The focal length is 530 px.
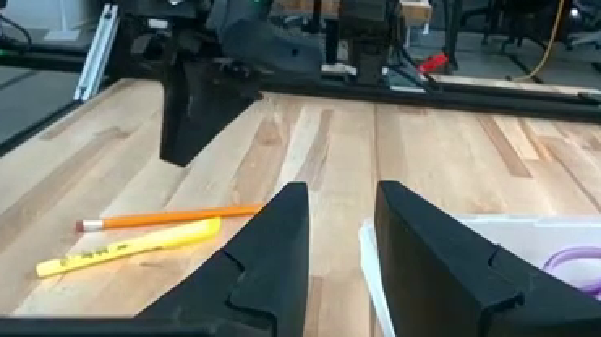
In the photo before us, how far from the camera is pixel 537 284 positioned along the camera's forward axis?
0.221 feet

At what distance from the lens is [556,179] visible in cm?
56.3

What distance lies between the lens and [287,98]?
0.75 meters

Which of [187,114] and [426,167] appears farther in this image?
[426,167]

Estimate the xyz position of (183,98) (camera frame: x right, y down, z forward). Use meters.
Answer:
(-0.087, -0.053, 0.394)

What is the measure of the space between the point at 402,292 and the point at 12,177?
484 mm

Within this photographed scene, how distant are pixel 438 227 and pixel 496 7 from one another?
390.2 cm

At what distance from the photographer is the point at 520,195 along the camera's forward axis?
523 mm

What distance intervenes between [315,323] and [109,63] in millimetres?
563

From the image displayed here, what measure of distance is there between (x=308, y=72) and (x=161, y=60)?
0.421 feet

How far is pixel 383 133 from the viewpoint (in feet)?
2.13

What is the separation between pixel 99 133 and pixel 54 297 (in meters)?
0.28

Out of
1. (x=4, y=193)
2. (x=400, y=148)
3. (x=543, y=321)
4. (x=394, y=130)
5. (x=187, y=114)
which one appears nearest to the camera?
(x=543, y=321)

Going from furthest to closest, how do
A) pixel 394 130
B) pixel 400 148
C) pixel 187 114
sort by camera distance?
1. pixel 394 130
2. pixel 400 148
3. pixel 187 114

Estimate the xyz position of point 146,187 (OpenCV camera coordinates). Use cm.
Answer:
(-14.1, 1.6, 48.7)

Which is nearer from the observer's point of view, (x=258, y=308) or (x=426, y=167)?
(x=258, y=308)

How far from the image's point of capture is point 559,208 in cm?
50.4

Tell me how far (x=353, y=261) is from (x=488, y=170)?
0.24 meters

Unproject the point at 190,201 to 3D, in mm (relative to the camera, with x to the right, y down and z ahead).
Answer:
(-97, 28, 471)

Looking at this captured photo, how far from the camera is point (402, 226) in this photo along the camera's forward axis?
0.09 metres

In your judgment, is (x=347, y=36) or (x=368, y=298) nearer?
(x=368, y=298)

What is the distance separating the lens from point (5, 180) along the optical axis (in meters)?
0.48

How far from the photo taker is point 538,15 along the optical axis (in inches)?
140.12
